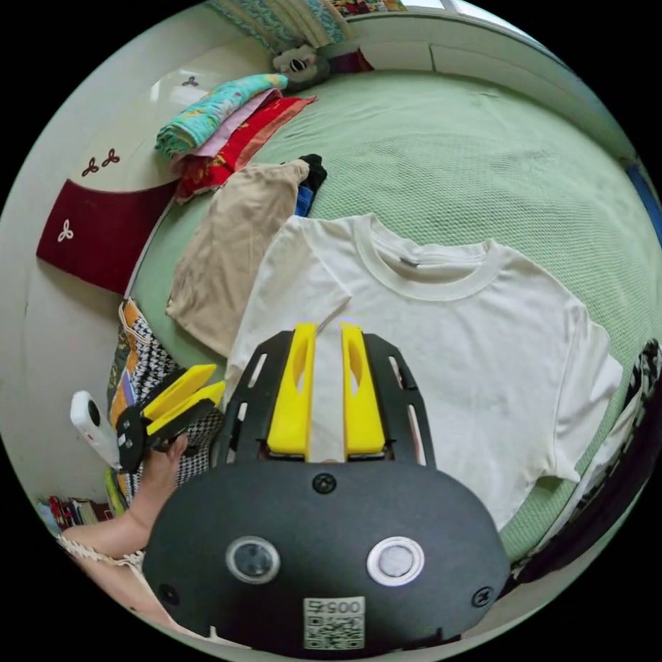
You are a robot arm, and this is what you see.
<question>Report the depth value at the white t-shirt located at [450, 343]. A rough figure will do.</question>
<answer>18 cm.</answer>
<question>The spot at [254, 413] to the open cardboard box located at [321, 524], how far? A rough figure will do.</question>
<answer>I don't see the open cardboard box anywhere in the frame.</answer>
